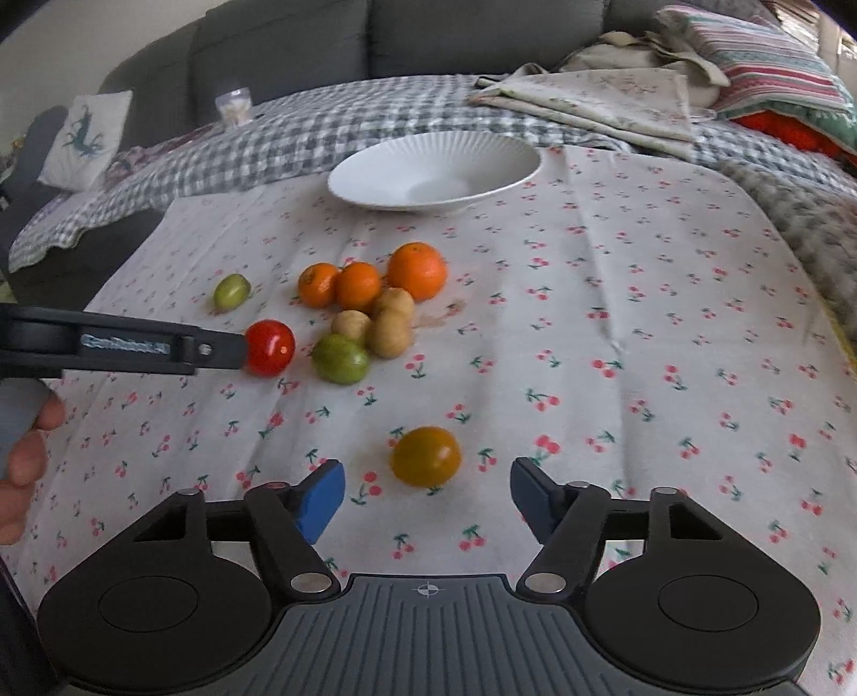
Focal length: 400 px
the yellow-orange tomato seen at [427, 458] span across (millimetres) ... 32
less depth (the white ribbed bowl vs the green fruit seen at [340, 361]) ... green fruit
distance from the green fruit seen at [340, 361] to the white ribbed bowl seen at [444, 170] (millimetres) ... 295
